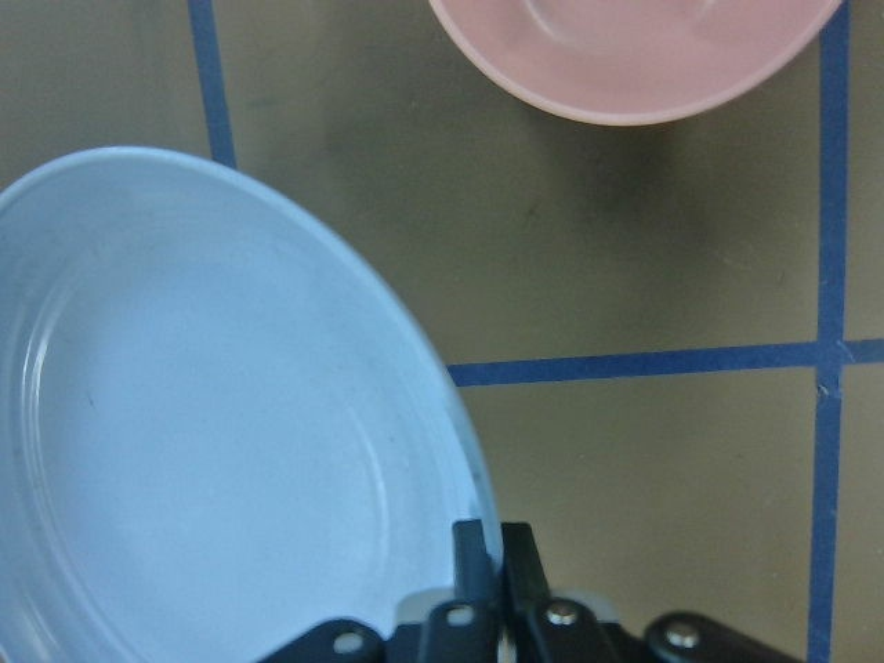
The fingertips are 12 centimetres off the tabletop.
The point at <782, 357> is 0 centimetres above the tabletop.
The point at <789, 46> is 5 centimetres above the tabletop.
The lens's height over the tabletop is 26 centimetres.
